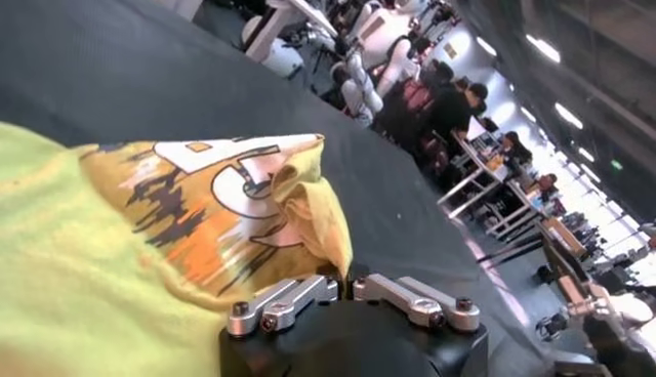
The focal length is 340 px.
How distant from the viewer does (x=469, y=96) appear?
3319 millimetres

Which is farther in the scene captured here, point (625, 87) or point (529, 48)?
point (529, 48)

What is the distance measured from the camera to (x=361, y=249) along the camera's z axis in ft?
1.38

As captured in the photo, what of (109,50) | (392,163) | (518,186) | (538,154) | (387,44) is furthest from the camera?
(538,154)

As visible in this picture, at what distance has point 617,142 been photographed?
4.90 meters

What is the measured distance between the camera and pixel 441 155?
364.9cm

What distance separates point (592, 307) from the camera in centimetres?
35.6

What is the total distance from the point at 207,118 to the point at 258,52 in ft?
4.18

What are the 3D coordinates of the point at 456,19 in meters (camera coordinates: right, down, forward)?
(0.924, -1.222, 2.412)

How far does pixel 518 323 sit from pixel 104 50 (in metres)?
0.80

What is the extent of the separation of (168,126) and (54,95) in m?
0.09

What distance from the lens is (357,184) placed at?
0.54m

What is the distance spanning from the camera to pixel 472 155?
3419 millimetres

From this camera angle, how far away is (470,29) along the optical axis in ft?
20.35

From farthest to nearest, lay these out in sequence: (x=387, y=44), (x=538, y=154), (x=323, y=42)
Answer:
(x=538, y=154), (x=323, y=42), (x=387, y=44)

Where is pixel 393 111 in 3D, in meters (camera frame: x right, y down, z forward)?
(0.657, -0.797, 3.428)

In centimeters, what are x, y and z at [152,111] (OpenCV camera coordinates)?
(-16.2, -7.2, 30.7)

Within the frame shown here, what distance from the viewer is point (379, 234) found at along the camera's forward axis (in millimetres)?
485

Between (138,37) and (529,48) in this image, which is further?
(529,48)

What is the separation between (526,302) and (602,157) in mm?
3184

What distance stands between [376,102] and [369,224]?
1.64 metres

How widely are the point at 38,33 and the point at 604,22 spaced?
6255mm

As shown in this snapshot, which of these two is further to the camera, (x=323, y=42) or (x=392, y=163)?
(x=323, y=42)
